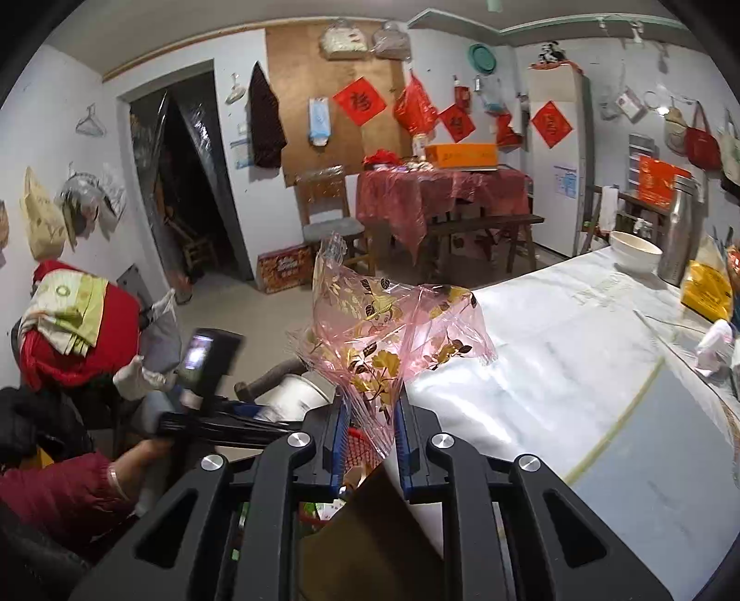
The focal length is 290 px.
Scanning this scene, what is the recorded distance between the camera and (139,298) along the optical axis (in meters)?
1.652

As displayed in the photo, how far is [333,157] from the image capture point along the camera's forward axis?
1.941 m

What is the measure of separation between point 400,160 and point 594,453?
7.612ft

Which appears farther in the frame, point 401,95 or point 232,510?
point 401,95

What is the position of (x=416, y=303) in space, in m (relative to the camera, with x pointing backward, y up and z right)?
(-0.139, 0.005, 0.022)

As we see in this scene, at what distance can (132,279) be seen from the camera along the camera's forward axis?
5.156 feet

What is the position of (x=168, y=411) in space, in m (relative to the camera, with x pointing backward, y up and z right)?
(-0.166, -0.074, -0.155)

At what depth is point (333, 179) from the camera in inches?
77.37

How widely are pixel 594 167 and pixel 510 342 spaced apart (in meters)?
2.678

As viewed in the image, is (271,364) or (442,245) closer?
(271,364)

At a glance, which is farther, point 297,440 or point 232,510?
point 297,440

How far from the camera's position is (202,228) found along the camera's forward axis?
2830mm

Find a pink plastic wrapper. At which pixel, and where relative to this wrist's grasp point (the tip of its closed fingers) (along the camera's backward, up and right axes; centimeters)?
(389,333), offset (-0.2, 2.8, 0.7)

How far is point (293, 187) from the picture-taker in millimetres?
1934

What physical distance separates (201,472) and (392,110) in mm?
2540

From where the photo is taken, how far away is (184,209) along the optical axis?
2.632 m

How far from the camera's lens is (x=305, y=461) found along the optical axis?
0.241 feet

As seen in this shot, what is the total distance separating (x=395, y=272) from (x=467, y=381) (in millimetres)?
1976
